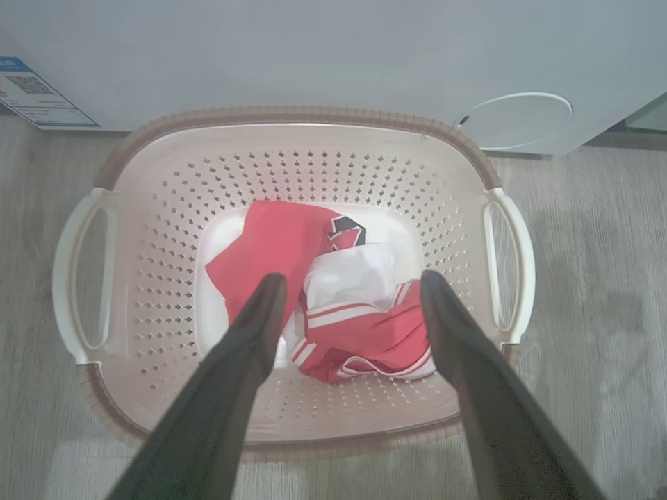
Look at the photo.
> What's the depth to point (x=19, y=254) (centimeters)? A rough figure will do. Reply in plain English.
The estimated depth of point (x=19, y=254) from the camera is 42 cm.
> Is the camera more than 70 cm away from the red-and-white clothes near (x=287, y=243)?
No.
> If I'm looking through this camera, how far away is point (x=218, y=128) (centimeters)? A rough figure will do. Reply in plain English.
Point (x=218, y=128) sits 28 cm from the camera.
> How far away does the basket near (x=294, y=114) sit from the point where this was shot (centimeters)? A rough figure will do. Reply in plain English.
Relative to the camera, the basket near (x=294, y=114) sits at a depth of 28 cm.
